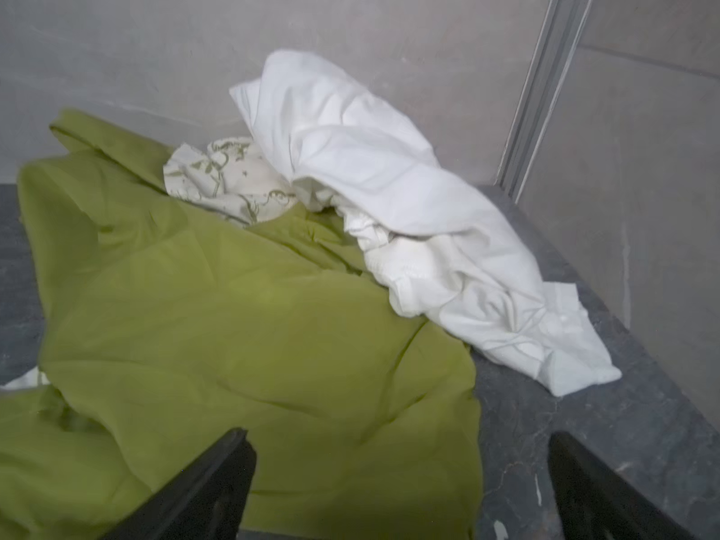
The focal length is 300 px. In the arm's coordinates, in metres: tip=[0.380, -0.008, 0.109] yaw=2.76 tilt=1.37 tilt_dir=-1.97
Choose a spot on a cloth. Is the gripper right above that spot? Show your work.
Cloth: pixel (446, 254)
Going straight down, the gripper lands at: (382, 515)
Gap right in the image ≈ 0.033 m
Gap up in the image ≈ 0.118 m
Image right, in the arm's axes = (cos(yaw), sin(yaw)) = (cos(2.76), sin(2.76)) = (-0.928, 0.372)
Image up, in the arm's axes = (-sin(yaw), cos(yaw)) = (-0.372, -0.928)
Move = gap right · image right + gap up · image up = 0.033 · (-0.928, 0.372) + 0.118 · (-0.372, -0.928) = (-0.075, -0.097) m
Target = tip + move = (0.380, -0.008) + (-0.075, -0.097) = (0.305, -0.105) m
Length of the move = √((-0.075)² + (-0.097)²) = 0.123 m
Lined up (within 0.02 m)? 0.123 ≥ 0.02, so no
